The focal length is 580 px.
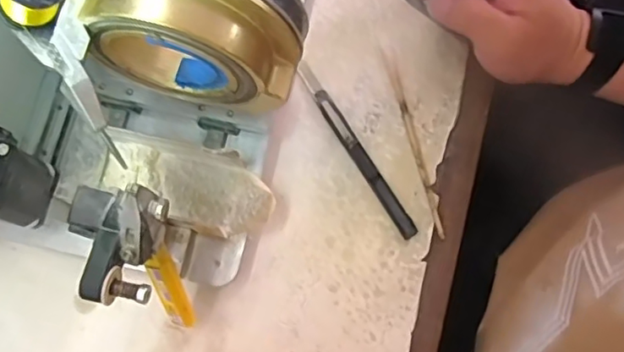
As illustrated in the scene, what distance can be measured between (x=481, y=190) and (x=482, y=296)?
10.2 centimetres

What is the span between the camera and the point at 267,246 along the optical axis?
0.416 m

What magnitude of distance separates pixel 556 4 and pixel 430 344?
0.244 m

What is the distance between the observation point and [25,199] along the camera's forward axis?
339mm

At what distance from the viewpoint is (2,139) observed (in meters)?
0.324

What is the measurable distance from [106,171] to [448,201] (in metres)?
0.245

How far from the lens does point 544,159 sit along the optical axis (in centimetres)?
55.5

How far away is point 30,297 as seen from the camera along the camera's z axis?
0.406 metres

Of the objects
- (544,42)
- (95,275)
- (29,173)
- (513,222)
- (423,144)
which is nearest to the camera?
(95,275)

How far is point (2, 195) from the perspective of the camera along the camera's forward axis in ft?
1.056

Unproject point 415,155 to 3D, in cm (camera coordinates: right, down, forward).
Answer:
(7.6, -1.5, 42.6)

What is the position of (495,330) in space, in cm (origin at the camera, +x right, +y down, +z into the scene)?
(13.3, 11.2, 41.7)

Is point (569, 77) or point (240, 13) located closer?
point (240, 13)

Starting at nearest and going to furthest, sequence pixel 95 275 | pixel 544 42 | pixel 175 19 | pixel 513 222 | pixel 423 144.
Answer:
pixel 175 19
pixel 95 275
pixel 544 42
pixel 423 144
pixel 513 222

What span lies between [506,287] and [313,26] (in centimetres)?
25.0

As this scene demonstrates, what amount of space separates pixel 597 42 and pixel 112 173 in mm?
351

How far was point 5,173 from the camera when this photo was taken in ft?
1.058

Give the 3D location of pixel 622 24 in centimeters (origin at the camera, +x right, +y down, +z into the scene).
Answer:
(21.7, -10.6, 40.2)

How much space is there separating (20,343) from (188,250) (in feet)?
0.449

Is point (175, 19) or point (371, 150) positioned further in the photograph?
point (371, 150)

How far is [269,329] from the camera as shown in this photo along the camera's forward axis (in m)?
0.403

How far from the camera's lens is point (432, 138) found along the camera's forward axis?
1.413ft
